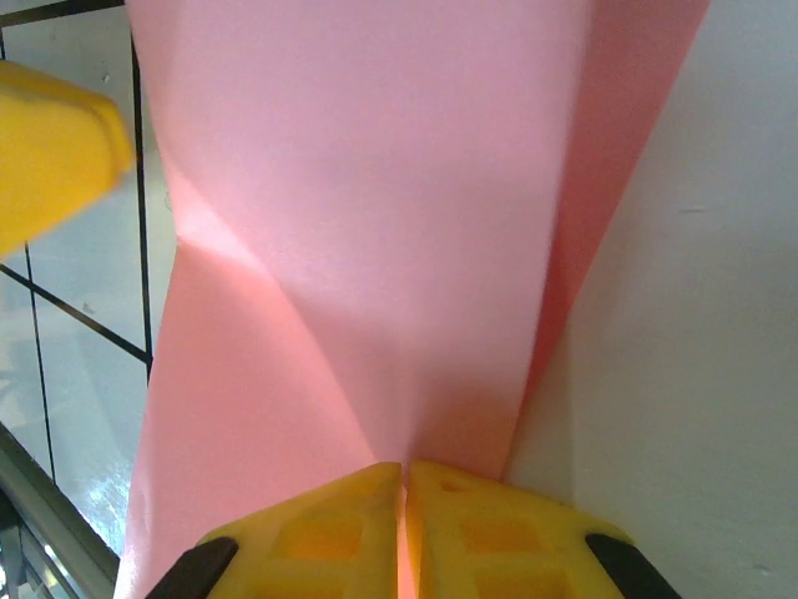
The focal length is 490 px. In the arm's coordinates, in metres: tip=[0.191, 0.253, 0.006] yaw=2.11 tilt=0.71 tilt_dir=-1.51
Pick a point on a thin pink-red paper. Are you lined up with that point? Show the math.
Thin pink-red paper: at (364, 152)
Spot straight below the gripper: (412, 484)
Error right in the picture ≈ -0.007 m
Error up in the picture ≈ 0.062 m
Picture right, in the arm's axes = (cos(yaw), sin(yaw)) = (cos(2.11), sin(2.11)) = (-0.513, 0.858)
Picture up, in the arm's axes = (-sin(yaw), cos(yaw)) = (-0.858, -0.513)
Move = error right × picture right + error up × picture up = -0.007 × (-0.513, 0.858) + 0.062 × (-0.858, -0.513) = (-0.050, -0.038) m
New position = tip + move = (0.191, 0.253) + (-0.050, -0.038) = (0.141, 0.215) m
Length of the move = √((-0.050)² + (-0.038)²) = 0.063 m
Lined up (within 0.02 m)? 0.063 ≥ 0.02, so no
